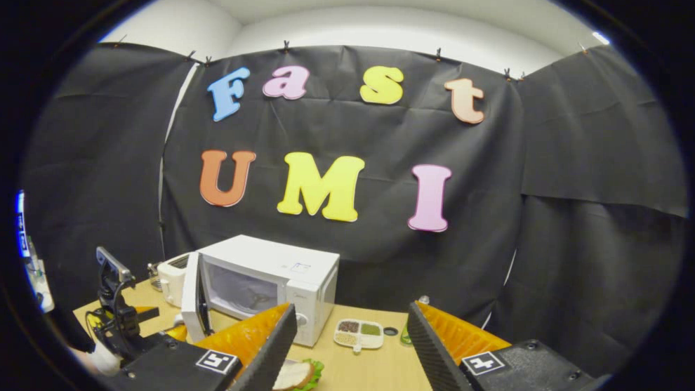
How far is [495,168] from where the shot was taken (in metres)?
0.85

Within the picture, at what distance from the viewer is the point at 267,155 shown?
96.4cm

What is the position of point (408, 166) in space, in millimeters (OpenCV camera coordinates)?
(253, -140, 913)

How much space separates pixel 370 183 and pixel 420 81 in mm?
640

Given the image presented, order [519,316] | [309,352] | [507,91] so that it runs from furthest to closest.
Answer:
[507,91] → [519,316] → [309,352]

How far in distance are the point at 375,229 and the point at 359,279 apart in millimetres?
252

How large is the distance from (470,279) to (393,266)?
36.9 cm

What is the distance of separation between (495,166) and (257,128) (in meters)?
1.11

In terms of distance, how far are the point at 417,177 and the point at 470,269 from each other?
1.688 ft

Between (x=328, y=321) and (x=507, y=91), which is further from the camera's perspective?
(x=507, y=91)

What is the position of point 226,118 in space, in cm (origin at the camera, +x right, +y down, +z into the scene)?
(-61.6, -46.6, 97.4)

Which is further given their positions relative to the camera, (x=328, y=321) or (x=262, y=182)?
(x=262, y=182)

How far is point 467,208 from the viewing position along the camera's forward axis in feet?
2.81

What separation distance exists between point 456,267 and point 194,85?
1.74 meters

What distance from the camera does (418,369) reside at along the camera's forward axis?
0.40 meters

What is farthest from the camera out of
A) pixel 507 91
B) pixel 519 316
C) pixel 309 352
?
pixel 507 91

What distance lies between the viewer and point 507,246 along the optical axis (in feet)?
2.65

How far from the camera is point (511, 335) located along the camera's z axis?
57.1 centimetres

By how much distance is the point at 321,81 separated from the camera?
962 mm

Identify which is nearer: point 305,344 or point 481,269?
point 305,344

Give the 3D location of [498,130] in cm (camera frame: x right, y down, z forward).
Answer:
(71.3, -37.8, 84.9)

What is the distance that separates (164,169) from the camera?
95.5 centimetres

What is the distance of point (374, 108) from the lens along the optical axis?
935 millimetres
